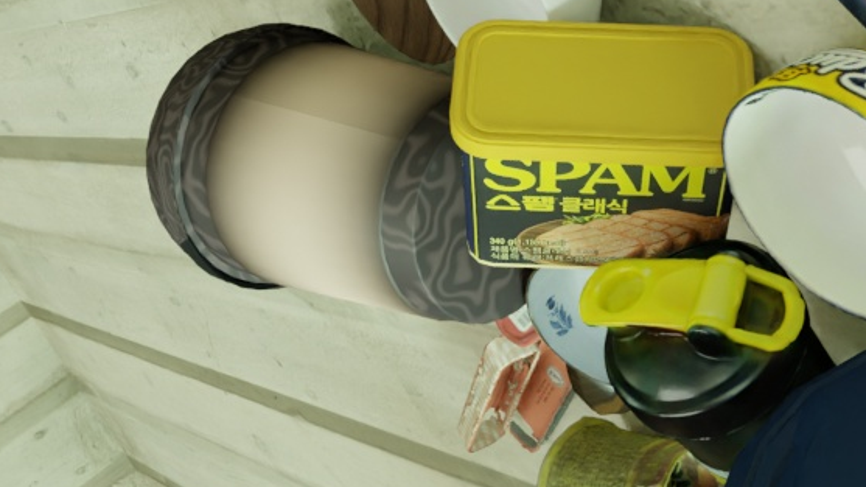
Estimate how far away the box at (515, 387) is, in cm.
102.8
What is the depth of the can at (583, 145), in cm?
67.9
